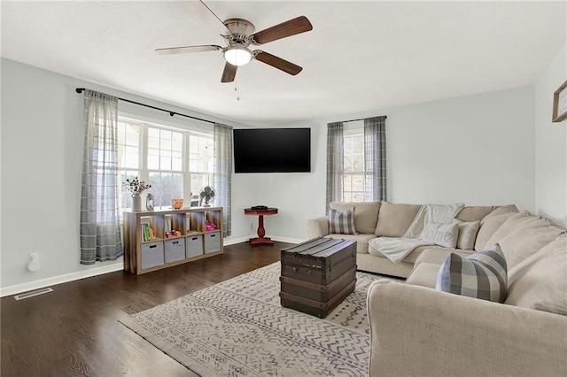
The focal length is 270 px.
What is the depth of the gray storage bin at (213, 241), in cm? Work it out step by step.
Edge pixels: (213, 231), (213, 253)
Physical span ≈ 35.5 cm
Span in the image = 253 − 231 = 22 px
Distance = focal length × physical span / span in the image = 270 × 35.5 / 22 = 435.7 cm
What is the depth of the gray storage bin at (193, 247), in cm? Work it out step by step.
Edge pixels: (194, 235), (194, 257)
Physical span ≈ 33.8 cm
Span in the image = 257 − 235 = 22 px
Distance = focal length × physical span / span in the image = 270 × 33.8 / 22 = 414.8 cm
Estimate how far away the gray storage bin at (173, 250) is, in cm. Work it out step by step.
Edge pixels: (175, 238), (175, 262)
Physical span ≈ 34.1 cm
Span in the image = 262 − 238 = 24 px
Distance = focal length × physical span / span in the image = 270 × 34.1 / 24 = 383.6 cm
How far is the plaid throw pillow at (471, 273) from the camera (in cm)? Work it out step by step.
Edge pixels: (437, 274), (507, 274)
Physical span ≈ 31.5 cm
Span in the image = 507 − 437 = 70 px
Distance = focal length × physical span / span in the image = 270 × 31.5 / 70 = 121.5 cm
